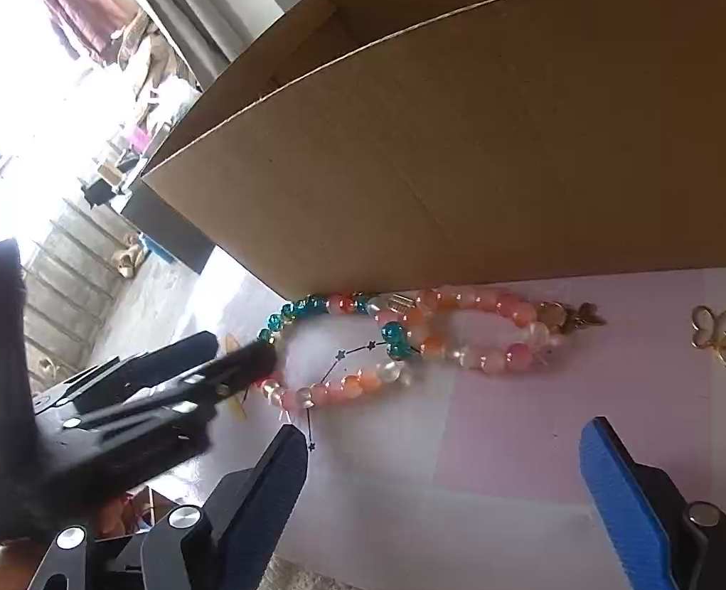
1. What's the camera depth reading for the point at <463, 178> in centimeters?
13.5
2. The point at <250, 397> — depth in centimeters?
22.6
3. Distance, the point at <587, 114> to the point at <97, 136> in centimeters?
280.8
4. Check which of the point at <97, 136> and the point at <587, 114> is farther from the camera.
point at <97, 136>
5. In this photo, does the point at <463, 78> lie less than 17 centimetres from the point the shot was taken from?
Yes
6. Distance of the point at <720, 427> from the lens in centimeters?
9.0
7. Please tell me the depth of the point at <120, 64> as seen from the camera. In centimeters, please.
172.0
